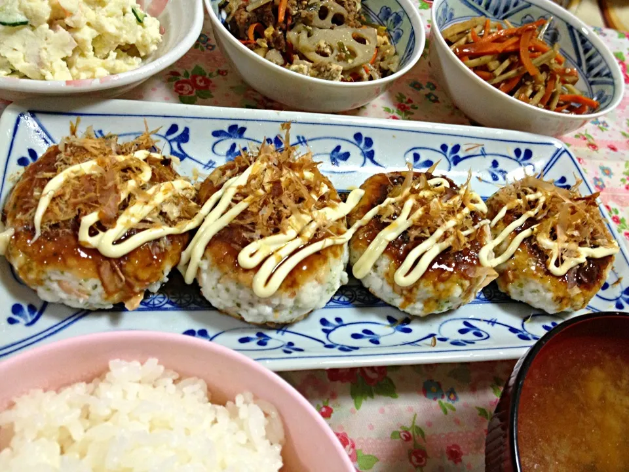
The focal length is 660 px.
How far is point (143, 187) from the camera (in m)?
0.25
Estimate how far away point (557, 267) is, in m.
0.29
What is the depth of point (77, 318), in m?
0.24
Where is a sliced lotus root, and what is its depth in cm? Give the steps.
Pixel: (335, 44)
Endpoints: (288, 39), (375, 48)
Size in pixels = √((375 − 288)² + (48 − 39)²) = 87 px
Physical size ≈ 4.5 cm
Depth = focal length × physical size / size in pixels = 660 × 4.5 / 87 = 34.1 cm
